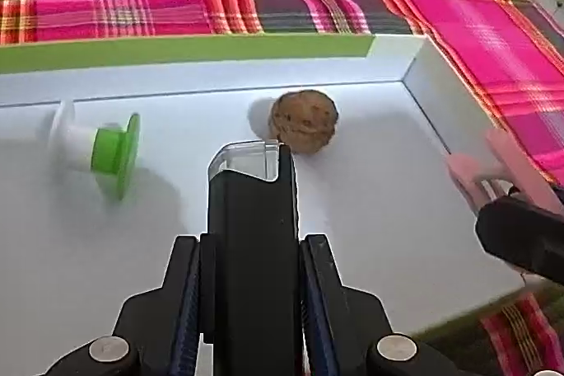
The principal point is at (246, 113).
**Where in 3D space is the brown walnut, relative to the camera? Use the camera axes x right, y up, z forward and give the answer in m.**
(0.024, 0.001, 0.215)

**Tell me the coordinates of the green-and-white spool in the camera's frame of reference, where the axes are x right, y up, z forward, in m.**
(-0.052, -0.009, 0.181)

